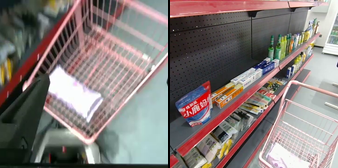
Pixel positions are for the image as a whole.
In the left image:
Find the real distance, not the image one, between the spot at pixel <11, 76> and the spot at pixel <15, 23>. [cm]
about 28.4 cm
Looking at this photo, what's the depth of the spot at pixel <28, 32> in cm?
about 84.2 cm
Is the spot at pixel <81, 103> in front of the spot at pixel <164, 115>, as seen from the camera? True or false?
true
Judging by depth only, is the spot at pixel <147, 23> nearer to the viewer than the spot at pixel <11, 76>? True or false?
false
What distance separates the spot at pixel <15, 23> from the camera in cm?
about 86.7 cm
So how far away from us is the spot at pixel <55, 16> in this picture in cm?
about 86.9 cm
